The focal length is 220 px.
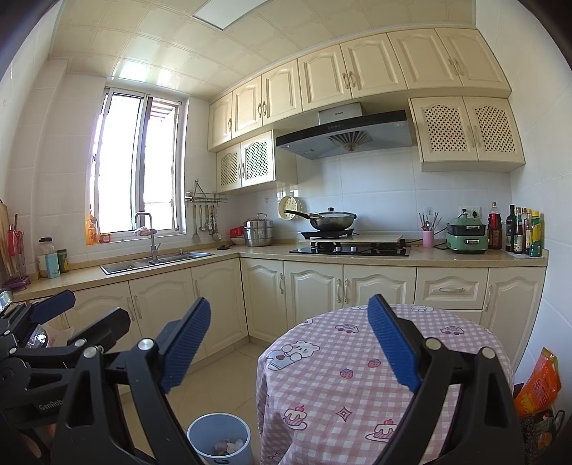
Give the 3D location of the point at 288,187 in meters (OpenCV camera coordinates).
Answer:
(-0.003, -0.476, 2.015)

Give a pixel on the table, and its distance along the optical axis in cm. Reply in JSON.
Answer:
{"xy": [357, 375], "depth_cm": 35.0}

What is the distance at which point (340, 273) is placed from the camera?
1190mm

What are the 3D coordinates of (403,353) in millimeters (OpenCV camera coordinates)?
(47, 47, 72)

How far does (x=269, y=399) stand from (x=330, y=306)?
0.972m

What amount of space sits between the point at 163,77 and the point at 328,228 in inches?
76.42

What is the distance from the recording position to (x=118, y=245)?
131.8cm

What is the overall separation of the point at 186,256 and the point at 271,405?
4.751 ft

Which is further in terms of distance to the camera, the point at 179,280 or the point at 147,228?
the point at 147,228

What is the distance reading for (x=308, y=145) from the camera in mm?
1445

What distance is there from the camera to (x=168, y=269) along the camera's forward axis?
1.144 metres

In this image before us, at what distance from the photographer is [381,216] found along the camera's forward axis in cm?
155.7

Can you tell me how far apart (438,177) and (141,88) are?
2635mm

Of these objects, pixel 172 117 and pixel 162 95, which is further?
pixel 172 117

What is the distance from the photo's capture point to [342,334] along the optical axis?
0.526 meters

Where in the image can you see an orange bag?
(538, 386)

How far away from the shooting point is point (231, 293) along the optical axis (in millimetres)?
1556

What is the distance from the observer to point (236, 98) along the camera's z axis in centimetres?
172.9

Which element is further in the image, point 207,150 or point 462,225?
point 207,150
